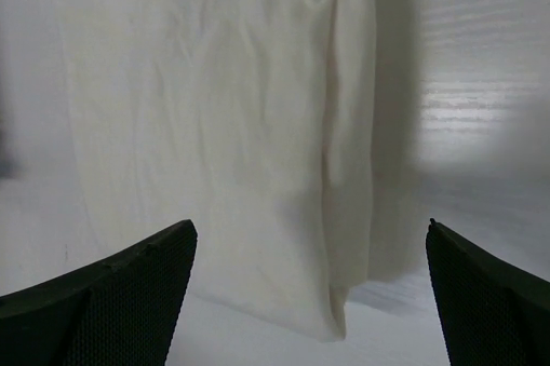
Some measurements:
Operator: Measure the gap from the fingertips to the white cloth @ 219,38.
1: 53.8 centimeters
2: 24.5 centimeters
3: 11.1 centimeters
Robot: 3
